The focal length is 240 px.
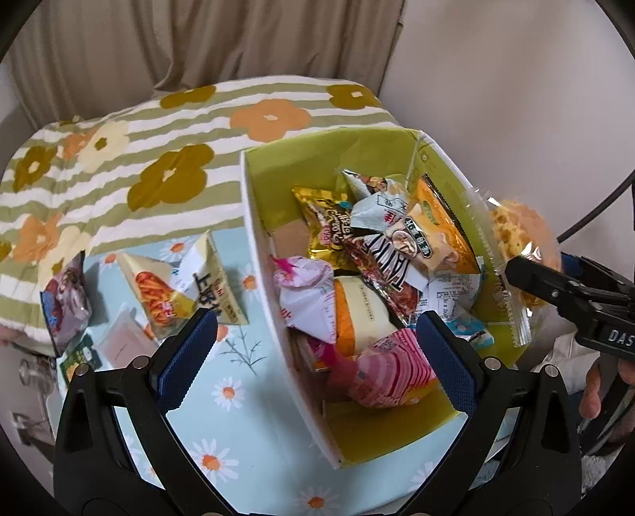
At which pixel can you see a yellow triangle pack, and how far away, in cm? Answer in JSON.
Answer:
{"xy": [175, 286], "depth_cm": 20.3}

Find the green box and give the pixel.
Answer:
(254, 191)

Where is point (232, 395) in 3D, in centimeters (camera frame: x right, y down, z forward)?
(-9.7, 17.6, 22.8)

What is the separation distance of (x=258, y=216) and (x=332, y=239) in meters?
0.09

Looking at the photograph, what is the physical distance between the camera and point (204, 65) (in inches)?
34.52

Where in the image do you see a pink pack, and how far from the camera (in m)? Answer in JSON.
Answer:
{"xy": [389, 377], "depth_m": 0.151}

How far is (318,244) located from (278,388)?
17.5 centimetres

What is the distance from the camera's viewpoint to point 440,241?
0.705 ft

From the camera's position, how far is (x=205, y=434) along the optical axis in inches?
7.67

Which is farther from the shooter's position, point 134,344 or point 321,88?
point 321,88

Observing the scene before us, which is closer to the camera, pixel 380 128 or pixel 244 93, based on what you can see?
pixel 380 128

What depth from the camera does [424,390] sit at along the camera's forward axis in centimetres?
15.2

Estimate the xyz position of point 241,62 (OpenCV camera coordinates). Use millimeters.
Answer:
(-389, -926, 960)

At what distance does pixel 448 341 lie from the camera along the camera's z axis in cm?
8.1

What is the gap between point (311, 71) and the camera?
1134mm

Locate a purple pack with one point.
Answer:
(66, 302)

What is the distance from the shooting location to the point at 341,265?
0.27 meters

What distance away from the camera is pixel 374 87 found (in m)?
1.17

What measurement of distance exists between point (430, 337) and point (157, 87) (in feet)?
4.70

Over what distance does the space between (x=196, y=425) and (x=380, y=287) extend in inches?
10.54

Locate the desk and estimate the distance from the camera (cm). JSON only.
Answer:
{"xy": [238, 397], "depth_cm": 22.8}

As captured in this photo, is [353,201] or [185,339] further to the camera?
[353,201]
